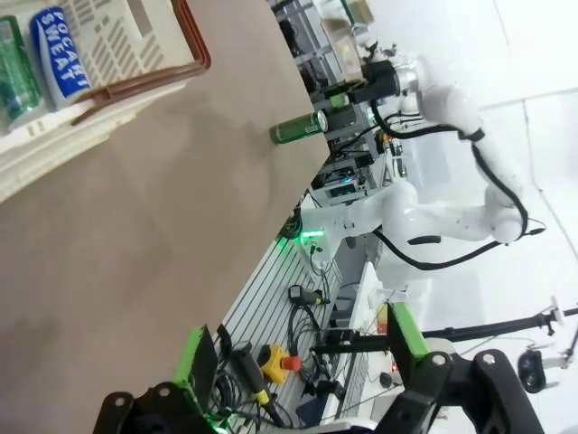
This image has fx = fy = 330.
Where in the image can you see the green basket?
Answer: can't see any green basket
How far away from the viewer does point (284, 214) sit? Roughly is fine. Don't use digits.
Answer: seventy-eight centimetres
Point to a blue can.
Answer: (55, 51)
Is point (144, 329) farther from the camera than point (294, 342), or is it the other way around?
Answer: point (294, 342)
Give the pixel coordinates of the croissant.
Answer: not visible
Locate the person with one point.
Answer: not in frame
